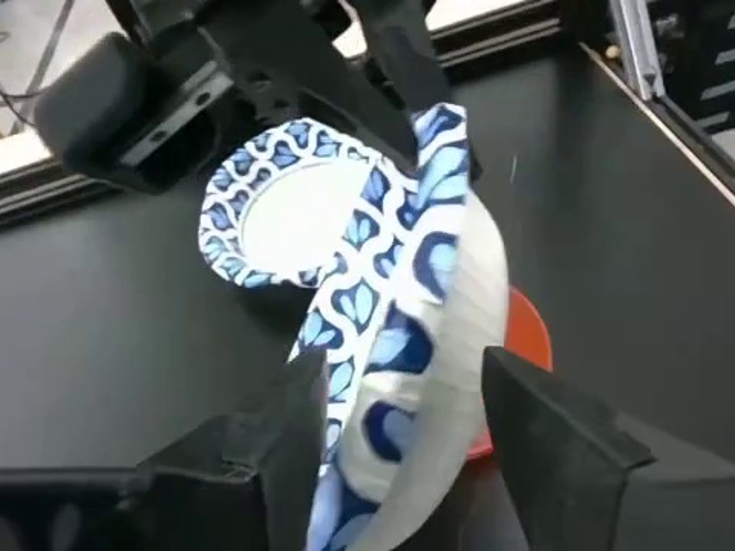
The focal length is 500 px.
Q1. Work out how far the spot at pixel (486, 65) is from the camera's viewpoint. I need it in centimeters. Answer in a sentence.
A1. I'd estimate 50.3 centimeters.

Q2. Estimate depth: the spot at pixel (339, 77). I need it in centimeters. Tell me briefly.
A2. Looks like 14.7 centimeters.

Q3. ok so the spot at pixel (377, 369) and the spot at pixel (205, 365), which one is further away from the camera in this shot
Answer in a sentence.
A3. The spot at pixel (205, 365) is further away.

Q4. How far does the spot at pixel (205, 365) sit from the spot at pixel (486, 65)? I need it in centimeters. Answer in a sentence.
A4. The distance is about 39.3 centimeters.

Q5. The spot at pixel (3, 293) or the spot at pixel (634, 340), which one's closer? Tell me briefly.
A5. The spot at pixel (634, 340), it seems.

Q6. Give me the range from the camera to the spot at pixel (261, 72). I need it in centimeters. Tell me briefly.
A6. Depth: 14.5 centimeters.

